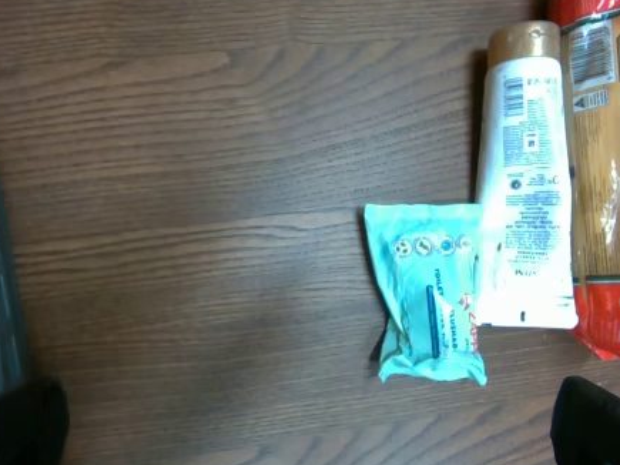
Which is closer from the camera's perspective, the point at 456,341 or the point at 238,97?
the point at 456,341

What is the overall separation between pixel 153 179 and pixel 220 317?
10.9 cm

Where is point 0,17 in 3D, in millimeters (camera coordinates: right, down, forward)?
(-215, -149, 317)

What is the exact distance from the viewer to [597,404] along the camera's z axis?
0.252 feet

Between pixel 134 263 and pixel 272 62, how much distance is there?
17.6cm

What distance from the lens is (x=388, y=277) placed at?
32.9cm

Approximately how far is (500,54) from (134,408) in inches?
14.08

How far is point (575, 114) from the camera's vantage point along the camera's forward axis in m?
0.33

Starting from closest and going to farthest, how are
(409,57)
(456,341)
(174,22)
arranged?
(456,341) < (174,22) < (409,57)

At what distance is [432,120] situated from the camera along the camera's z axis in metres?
0.35

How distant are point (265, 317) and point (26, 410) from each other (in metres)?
0.25

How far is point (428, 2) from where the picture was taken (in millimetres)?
358

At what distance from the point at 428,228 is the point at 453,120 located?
0.09 m

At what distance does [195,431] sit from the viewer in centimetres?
32.3

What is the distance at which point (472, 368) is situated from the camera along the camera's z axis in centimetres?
32.5

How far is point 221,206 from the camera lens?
1.088 ft

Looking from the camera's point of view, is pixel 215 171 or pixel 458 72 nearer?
pixel 215 171

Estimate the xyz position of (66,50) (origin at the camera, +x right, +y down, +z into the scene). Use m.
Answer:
(-0.171, -0.128, 0.322)

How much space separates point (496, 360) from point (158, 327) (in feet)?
0.83

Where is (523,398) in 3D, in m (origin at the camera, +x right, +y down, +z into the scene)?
(0.164, 0.128, 0.355)

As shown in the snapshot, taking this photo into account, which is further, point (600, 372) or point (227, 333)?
point (600, 372)

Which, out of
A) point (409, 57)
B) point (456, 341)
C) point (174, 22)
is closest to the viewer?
point (456, 341)

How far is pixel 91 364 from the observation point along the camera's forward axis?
31.6cm
